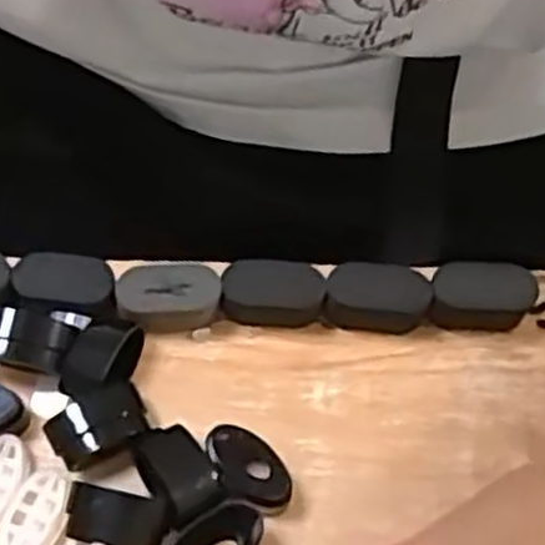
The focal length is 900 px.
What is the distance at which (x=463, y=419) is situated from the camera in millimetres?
330

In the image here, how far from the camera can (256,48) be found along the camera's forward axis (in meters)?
0.389

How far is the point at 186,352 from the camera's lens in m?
0.336

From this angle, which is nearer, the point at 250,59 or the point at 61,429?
the point at 61,429

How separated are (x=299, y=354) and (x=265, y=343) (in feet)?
0.045

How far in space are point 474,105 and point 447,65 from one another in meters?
0.024

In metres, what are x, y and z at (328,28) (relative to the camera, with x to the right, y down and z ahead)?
(0.021, -0.089, 0.327)

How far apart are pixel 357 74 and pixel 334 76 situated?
0.033 feet

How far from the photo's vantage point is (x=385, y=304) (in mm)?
329

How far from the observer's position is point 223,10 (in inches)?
12.74

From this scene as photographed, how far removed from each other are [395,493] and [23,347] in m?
0.141

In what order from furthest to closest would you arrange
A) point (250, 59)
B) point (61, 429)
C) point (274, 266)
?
point (250, 59) > point (274, 266) > point (61, 429)

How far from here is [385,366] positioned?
33.9cm

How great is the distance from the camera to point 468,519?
0.253 metres

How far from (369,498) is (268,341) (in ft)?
0.218

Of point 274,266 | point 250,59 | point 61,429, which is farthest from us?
point 250,59

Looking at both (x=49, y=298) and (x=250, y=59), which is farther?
(x=250, y=59)

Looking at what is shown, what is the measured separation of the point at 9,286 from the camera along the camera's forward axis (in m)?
0.327

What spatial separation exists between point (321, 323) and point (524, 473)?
0.108 m

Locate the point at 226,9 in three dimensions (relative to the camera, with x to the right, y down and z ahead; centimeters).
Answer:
(-1.7, -9.6, 32.3)

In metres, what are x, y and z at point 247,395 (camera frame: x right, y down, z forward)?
(-0.009, 0.045, 0.331)

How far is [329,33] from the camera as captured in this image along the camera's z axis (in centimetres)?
33.0

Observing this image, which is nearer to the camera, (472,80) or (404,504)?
(404,504)
